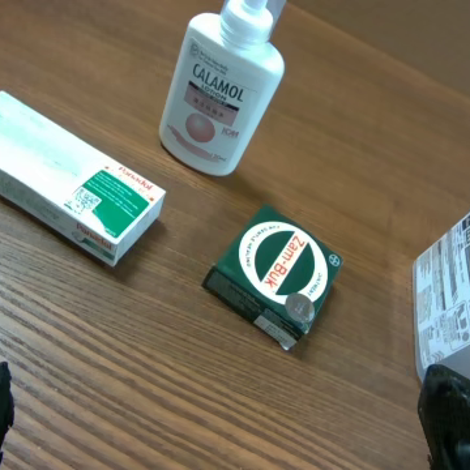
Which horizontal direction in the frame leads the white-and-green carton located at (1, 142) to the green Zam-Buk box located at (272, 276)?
right
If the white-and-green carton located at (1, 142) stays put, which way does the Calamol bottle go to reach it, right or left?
left
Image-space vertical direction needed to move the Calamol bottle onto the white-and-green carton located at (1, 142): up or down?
down
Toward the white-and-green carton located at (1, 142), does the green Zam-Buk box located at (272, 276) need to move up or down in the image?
up
